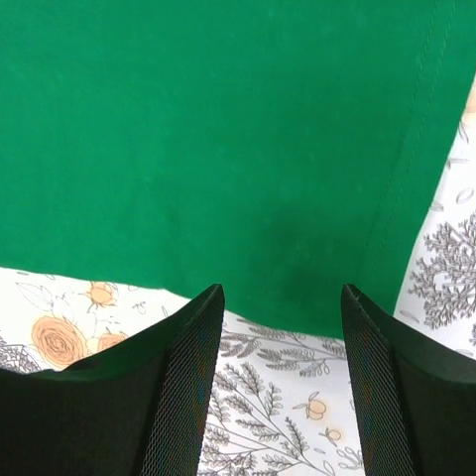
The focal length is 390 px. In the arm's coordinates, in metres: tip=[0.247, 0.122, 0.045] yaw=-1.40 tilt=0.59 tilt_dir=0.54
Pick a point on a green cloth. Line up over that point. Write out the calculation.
Green cloth: pixel (255, 146)
Spot straight below the gripper: (299, 260)
Offset right in the image ≈ -0.019 m
Offset up in the image ≈ 0.051 m
Image right, in the arm's axes = (cos(yaw), sin(yaw)) = (cos(-1.40), sin(-1.40)) = (0.170, -0.985)
Image up, in the arm's axes = (-sin(yaw), cos(yaw)) = (0.985, 0.170)
Move = offset right × image right + offset up × image up = -0.019 × (0.170, -0.985) + 0.051 × (0.985, 0.170) = (0.047, 0.027) m
Target = tip + move = (0.247, 0.122) + (0.047, 0.027) = (0.294, 0.149) m
Length of the move = √(0.047² + 0.027²) = 0.054 m
Already lined up (within 0.02 m)? 0.054 ≥ 0.02, so no
